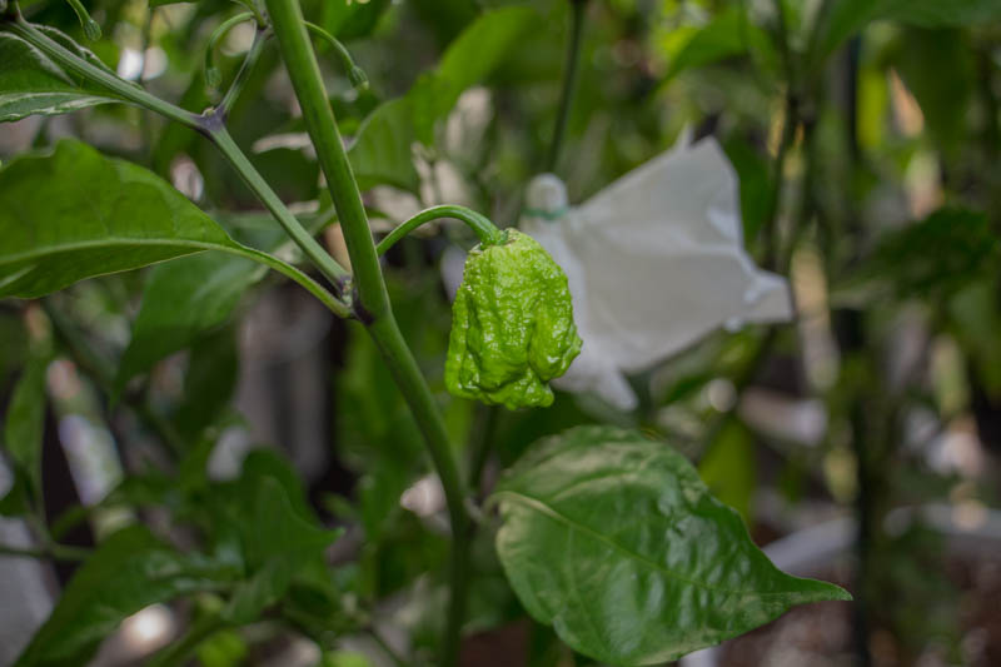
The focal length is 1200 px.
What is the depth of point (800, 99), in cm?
37.6
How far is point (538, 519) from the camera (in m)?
0.28
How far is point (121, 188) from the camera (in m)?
0.22
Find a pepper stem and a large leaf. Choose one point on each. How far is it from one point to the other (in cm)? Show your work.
Pepper stem: at (446, 212), depth ≈ 22.9 cm
Large leaf: at (433, 99), depth ≈ 31.3 cm
Offset across the image ≈ 3.9 cm
Depth offset = 31.3 - 22.9 = 8.4 cm
Straight-line distance = √(offset across the image² + depth offset²) = √(3.9² + 8.4²) = 9.3 cm
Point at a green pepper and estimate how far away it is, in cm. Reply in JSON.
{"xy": [511, 325], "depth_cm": 22.8}
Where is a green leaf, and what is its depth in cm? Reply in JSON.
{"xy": [184, 307], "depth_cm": 29.3}
